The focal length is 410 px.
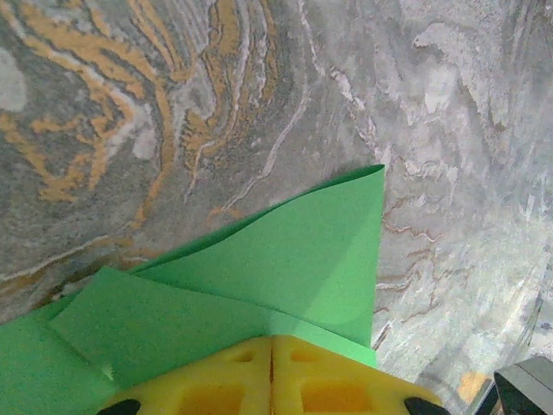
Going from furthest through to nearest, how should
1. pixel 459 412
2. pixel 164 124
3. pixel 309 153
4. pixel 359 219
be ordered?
pixel 459 412 > pixel 359 219 > pixel 309 153 > pixel 164 124

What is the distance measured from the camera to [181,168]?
0.064 m

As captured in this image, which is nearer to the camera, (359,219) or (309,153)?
(309,153)

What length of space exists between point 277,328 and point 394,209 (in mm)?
59

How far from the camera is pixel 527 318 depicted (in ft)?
1.695

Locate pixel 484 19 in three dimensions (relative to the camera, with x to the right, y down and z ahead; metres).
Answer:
(0.074, -0.067, 0.145)

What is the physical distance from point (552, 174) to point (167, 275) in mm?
396

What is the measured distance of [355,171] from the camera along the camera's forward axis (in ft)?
0.346

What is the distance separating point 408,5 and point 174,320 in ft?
0.308

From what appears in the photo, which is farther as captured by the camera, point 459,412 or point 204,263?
point 459,412

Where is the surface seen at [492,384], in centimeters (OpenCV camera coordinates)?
(23.1, 19.0, 44.0)

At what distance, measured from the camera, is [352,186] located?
102 mm

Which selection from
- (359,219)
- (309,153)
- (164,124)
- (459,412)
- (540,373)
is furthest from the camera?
(459,412)

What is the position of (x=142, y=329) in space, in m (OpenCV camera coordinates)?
(-0.022, 0.020, 0.065)

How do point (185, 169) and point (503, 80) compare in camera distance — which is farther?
point (503, 80)

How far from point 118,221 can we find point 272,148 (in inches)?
1.32

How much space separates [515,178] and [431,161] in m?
0.142

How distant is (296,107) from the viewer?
0.081 meters

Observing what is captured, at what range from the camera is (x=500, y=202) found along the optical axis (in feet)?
0.783

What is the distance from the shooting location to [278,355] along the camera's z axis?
7.9cm

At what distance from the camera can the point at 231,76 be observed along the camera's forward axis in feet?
0.220

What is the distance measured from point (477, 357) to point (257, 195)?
31.3 centimetres

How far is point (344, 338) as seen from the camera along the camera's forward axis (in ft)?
0.387
